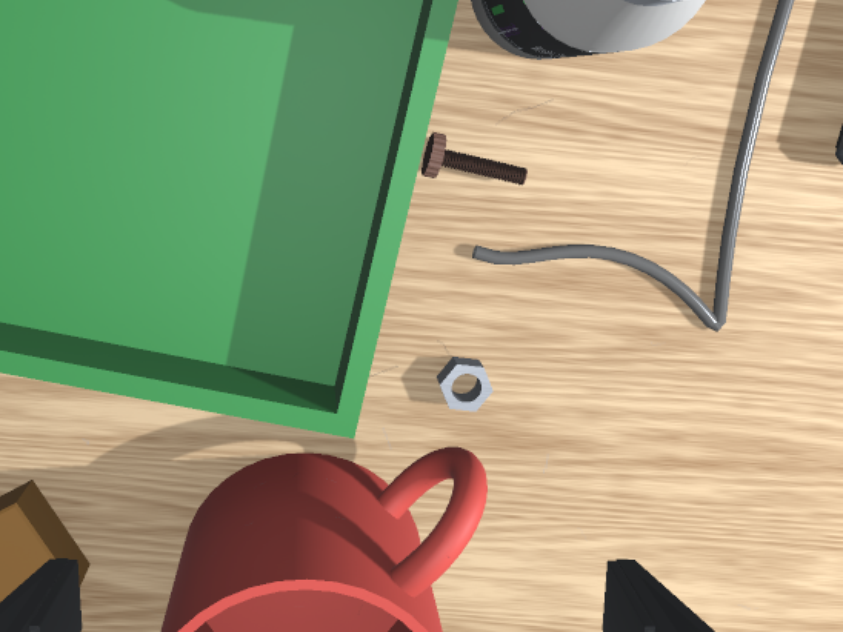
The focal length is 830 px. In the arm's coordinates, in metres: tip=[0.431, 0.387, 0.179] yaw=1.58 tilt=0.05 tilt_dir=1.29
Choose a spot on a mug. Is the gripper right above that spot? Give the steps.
Mug: pixel (323, 546)
Going straight down, the gripper lands at: (327, 376)
Error right in the image ~ -0.003 m
Error up in the image ~ -0.029 m
Image right, in the arm's axes = (cos(yaw), sin(yaw)) = (cos(1.58), sin(1.58)) = (-0.009, 1.000)
Image up, in the arm's axes = (-sin(yaw), cos(yaw)) = (-1.000, -0.009)
Move = error right * image right + error up * image up = -0.003 * (-0.009, 1.000) + (-0.029) * (-1.000, -0.009) = (0.029, -0.003) m
Target = tip + move = (0.431, 0.387) + (0.029, -0.003) = (0.460, 0.384) m
Length of the move = sqrt(0.029**2 + (-0.003)**2) = 0.029 m
Lined up (within 0.02 m)? 0.029 >= 0.02, so no
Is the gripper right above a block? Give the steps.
Block: pixel (3, 546)
Going straight down, the gripper lands at: (327, 376)
Error right in the image ~ -0.108 m
Error up in the image ~ -0.052 m
Image right, in the arm's axes = (cos(yaw), sin(yaw)) = (cos(1.58), sin(1.58)) = (-0.009, 1.000)
Image up, in the arm's axes = (-sin(yaw), cos(yaw)) = (-1.000, -0.009)
Move = error right * image right + error up * image up = -0.108 * (-0.009, 1.000) + (-0.052) * (-1.000, -0.009) = (0.053, -0.108) m
Target = tip + move = (0.431, 0.387) + (0.053, -0.108) = (0.484, 0.279) m
Length of the move = sqrt(0.053**2 + (-0.108)**2) = 0.120 m
Lined up (within 0.02 m)? 0.120 >= 0.02, so no
